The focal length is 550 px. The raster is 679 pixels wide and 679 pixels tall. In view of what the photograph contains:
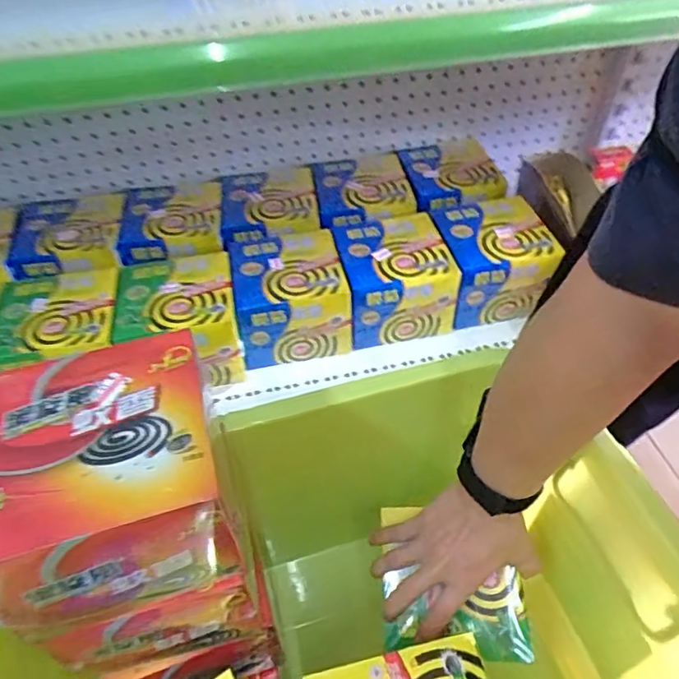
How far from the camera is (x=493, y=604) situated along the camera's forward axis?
0.497 m

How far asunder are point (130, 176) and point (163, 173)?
0.150 feet

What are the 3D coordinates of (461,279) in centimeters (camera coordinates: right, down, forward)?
(14.8, -7.3, 66.6)

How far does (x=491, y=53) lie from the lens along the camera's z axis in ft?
1.370

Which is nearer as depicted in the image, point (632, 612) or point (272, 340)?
point (632, 612)

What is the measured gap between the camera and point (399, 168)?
0.827m

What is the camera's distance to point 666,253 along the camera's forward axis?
0.244 metres

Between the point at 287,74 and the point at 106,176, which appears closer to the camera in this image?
the point at 287,74

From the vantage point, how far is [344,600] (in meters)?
0.651

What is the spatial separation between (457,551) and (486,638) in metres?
0.094

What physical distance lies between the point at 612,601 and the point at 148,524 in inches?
15.72

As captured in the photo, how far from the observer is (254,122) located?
0.780 m

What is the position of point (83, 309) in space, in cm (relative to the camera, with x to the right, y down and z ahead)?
(-29.1, -3.4, 62.4)

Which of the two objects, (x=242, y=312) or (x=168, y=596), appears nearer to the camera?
(x=168, y=596)

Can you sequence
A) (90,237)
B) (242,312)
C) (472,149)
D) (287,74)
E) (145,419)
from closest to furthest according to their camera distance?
1. (145,419)
2. (287,74)
3. (242,312)
4. (90,237)
5. (472,149)

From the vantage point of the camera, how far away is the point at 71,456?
11.75 inches

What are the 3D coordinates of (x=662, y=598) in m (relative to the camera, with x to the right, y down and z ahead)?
(0.241, 0.193, 0.410)

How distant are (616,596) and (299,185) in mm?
624

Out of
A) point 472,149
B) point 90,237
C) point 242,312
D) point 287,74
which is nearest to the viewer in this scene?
point 287,74

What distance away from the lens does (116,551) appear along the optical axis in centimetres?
28.4

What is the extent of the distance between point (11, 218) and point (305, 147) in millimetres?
424

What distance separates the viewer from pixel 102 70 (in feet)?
1.185

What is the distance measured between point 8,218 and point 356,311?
0.500 metres
